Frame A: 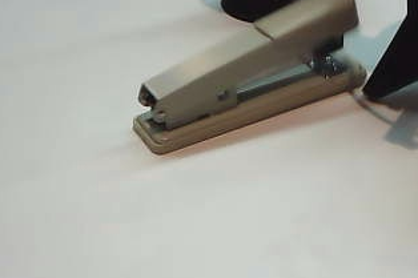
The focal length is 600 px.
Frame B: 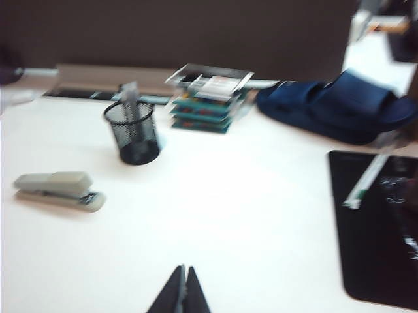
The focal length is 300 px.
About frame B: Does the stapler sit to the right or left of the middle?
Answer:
left
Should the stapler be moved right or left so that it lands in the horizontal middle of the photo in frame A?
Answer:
left
